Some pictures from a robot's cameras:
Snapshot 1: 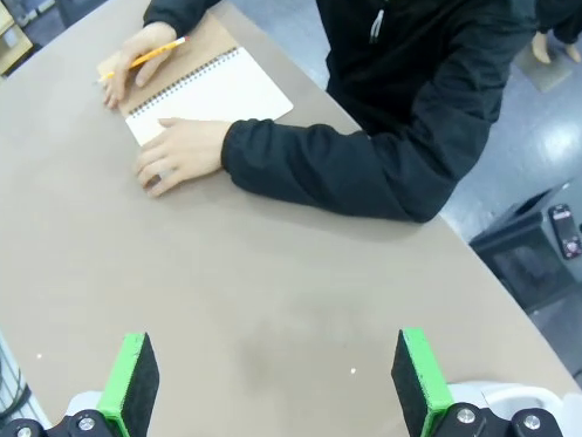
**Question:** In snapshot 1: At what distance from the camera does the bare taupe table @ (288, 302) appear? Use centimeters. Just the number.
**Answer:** 50.8

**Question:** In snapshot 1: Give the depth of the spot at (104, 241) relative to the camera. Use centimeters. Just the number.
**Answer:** 54.2

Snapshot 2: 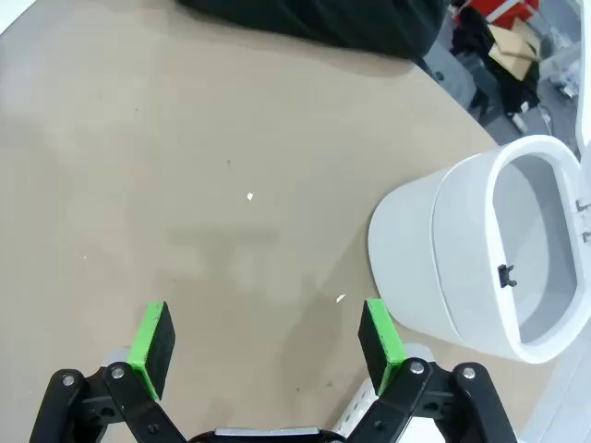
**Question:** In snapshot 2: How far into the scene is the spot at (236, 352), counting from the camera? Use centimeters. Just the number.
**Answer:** 23.6

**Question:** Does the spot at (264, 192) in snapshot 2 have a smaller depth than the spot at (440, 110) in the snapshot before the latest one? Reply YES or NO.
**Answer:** YES.

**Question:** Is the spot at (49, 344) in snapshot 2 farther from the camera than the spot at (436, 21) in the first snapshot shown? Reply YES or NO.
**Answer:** NO.

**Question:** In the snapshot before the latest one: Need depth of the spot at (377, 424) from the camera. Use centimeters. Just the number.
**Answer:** 45.8

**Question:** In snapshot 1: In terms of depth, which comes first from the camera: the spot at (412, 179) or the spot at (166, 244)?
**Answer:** spot at (412, 179)

